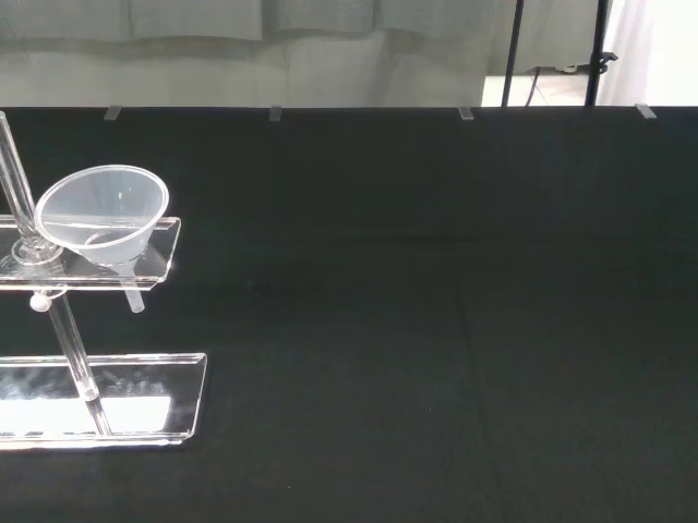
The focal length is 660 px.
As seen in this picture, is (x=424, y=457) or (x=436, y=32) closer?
(x=424, y=457)

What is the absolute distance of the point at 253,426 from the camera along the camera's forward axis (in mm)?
586

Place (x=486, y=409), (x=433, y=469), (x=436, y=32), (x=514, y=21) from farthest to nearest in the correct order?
1. (x=514, y=21)
2. (x=436, y=32)
3. (x=486, y=409)
4. (x=433, y=469)

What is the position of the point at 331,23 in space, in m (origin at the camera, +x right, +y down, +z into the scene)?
(-0.038, -0.433, 1.209)

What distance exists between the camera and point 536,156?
3.121 feet

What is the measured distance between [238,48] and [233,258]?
59.5 cm

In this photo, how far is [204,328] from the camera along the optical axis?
2.216 feet

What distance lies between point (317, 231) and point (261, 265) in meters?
0.09

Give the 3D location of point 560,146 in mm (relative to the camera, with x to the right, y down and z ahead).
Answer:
(301, -168, 972)

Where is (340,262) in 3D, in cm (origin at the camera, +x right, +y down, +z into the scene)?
(-1.3, 0.0, 76.2)

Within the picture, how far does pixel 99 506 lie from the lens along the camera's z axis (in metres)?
0.53

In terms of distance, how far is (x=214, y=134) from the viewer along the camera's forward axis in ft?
3.19

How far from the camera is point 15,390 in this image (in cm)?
60.8

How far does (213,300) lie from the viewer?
0.71 m

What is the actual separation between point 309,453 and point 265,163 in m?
0.47

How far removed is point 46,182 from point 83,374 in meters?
0.39

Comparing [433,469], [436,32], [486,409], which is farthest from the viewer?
[436,32]

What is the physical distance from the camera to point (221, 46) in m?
1.20

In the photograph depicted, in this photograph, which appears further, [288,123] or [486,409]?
[288,123]

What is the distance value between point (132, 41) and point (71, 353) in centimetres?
78.0

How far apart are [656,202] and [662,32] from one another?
1.00 metres

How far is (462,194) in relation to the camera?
872 millimetres

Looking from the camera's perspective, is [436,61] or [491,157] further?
[436,61]
